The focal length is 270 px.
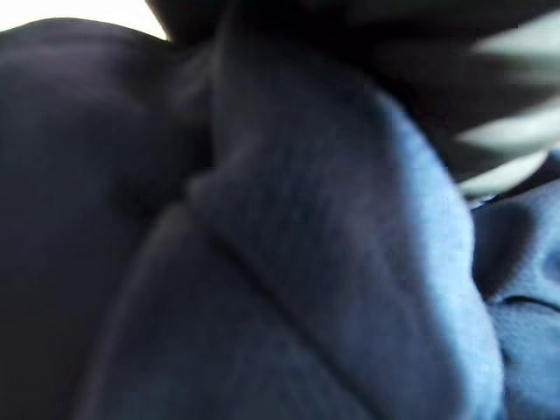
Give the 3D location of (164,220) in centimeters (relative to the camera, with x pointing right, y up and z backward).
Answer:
(-2.6, 0.1, -5.9)

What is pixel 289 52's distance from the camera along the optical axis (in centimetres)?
6.3

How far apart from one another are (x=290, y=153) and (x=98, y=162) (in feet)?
0.15

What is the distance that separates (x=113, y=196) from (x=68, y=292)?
22 millimetres

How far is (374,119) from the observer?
60 millimetres

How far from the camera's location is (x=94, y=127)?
0.220 feet

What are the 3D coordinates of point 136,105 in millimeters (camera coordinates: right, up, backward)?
(-37, 30, -69)

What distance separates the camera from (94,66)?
75 mm

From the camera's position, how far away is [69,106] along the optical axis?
0.07 metres

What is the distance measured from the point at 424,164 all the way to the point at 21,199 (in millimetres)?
89

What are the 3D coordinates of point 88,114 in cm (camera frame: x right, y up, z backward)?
(-4.9, 2.8, -6.8)

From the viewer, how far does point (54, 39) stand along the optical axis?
0.08 m

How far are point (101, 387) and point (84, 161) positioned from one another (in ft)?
0.16

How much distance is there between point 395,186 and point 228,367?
4.8 centimetres

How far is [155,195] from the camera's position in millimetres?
62

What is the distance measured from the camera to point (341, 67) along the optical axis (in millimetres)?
61

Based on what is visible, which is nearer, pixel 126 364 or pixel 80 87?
pixel 126 364

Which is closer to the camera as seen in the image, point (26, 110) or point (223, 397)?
point (223, 397)

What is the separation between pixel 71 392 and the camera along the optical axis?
0.152 ft
